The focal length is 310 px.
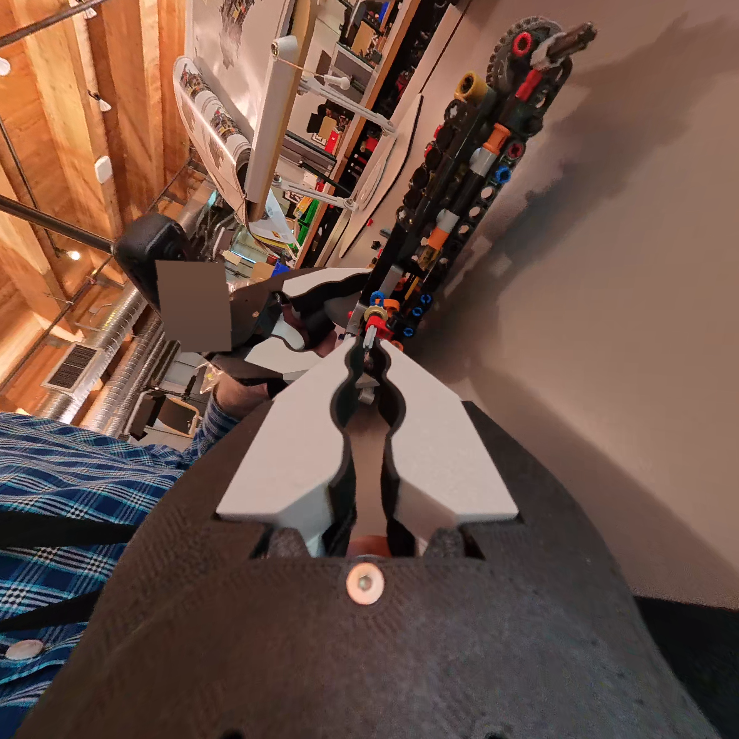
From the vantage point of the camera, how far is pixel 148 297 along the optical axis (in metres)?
0.212

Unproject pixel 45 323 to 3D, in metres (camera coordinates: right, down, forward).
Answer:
(-4.344, -0.612, 4.163)

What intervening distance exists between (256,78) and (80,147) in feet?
15.308

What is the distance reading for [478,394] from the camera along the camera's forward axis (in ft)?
0.440

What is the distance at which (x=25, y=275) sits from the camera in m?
3.374

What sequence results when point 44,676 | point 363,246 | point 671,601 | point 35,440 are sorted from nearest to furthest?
point 671,601 < point 44,676 < point 35,440 < point 363,246

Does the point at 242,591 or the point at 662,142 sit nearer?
the point at 242,591

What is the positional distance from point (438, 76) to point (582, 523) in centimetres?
51.7

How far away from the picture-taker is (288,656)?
0.138ft

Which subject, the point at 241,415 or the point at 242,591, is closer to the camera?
the point at 242,591

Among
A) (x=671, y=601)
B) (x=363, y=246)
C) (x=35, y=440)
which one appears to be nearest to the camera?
(x=671, y=601)

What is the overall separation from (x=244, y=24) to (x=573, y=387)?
1.767ft

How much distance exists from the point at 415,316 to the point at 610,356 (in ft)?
0.292

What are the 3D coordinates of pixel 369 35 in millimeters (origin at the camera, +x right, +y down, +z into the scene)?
(2, -3985, 3700)

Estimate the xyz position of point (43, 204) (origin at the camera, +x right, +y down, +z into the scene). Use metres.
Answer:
(-3.680, -1.865, 3.497)

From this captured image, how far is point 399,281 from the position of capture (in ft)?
0.531

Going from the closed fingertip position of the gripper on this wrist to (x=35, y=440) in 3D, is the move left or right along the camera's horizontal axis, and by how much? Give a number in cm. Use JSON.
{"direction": "left", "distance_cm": 28.7}

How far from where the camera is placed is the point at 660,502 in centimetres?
7.0

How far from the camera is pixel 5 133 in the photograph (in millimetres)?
2641

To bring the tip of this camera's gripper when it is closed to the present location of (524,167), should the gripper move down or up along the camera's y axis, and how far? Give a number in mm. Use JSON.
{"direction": "up", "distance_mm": 90}

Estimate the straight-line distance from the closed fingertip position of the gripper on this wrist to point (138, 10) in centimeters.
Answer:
549.1

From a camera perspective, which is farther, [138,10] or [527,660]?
[138,10]

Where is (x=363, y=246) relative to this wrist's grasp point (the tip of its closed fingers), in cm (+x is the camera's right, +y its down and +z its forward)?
(-0.9, -16.0, 28.8)

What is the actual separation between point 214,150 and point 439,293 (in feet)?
1.600

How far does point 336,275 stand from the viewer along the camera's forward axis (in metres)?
0.244

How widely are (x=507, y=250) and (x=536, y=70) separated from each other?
0.064 metres

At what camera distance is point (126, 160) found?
453.8 centimetres
